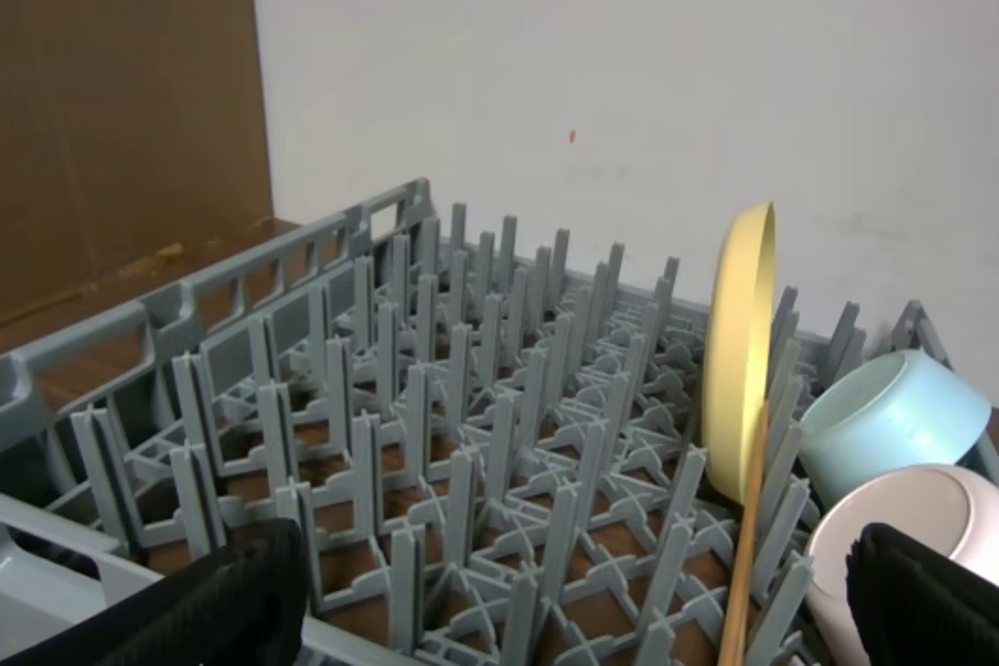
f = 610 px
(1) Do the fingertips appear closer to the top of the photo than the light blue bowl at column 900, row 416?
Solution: No.
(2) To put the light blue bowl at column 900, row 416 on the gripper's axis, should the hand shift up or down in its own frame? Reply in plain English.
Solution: For pointing at the light blue bowl at column 900, row 416, the required vertical shift in the tool frame is down.
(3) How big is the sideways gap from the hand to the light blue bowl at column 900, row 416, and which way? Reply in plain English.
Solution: 17.8 centimetres right to line up with the light blue bowl.
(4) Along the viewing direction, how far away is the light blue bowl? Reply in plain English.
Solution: About 33.8 centimetres.
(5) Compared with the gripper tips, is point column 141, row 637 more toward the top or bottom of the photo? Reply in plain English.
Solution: Point column 141, row 637 is closer to the bottom edge than the gripper tips.
